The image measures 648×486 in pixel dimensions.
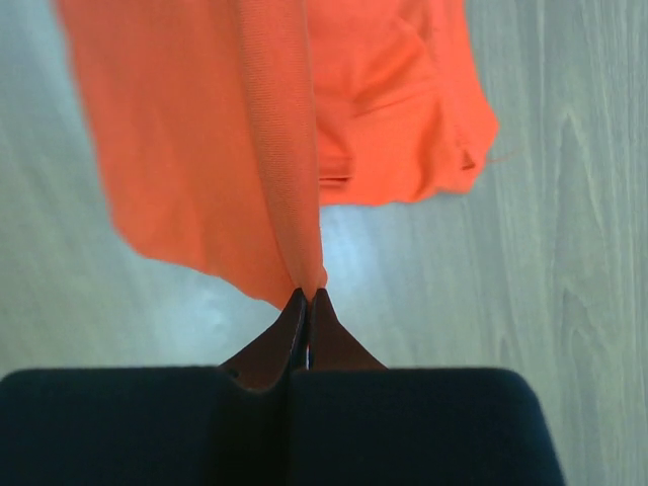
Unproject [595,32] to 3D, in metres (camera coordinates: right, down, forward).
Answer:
(0.182, -0.144, 0.268)

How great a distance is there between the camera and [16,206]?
0.801ft

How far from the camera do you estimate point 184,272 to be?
0.889 feet

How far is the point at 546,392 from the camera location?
349 mm

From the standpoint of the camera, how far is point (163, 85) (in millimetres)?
221

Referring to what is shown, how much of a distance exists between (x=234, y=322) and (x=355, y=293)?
90 millimetres

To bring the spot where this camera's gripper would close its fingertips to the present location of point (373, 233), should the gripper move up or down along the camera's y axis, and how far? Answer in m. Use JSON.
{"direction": "up", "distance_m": 0.028}

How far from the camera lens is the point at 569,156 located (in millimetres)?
290

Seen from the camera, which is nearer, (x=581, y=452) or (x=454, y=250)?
(x=454, y=250)

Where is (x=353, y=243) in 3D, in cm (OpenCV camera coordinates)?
(2.0, -0.2, 28.3)

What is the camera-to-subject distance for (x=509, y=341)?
327mm

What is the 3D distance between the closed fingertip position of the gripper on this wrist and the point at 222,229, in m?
0.116

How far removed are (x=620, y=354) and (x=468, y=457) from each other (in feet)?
1.356

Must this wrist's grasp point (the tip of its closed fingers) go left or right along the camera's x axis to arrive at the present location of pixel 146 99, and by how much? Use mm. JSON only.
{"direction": "left", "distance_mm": 97}

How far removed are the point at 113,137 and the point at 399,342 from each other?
0.795ft

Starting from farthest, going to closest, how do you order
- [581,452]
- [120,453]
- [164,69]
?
[581,452] > [164,69] > [120,453]

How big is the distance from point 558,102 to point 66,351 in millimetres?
384

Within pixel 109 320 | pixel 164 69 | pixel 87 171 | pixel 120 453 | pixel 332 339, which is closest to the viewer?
pixel 120 453

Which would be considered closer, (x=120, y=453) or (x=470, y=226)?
(x=120, y=453)

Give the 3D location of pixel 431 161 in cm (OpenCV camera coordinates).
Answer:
(7.1, -5.6, 26.7)

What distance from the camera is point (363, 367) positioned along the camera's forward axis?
0.259 ft

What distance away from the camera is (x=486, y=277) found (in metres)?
0.307

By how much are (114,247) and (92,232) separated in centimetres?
1.6

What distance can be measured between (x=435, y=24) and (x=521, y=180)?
125mm

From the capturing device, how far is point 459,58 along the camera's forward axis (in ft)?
0.836

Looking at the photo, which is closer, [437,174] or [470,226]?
[437,174]

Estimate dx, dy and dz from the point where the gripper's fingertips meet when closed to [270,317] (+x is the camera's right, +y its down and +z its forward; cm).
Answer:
(-3.5, 3.2, 14.0)
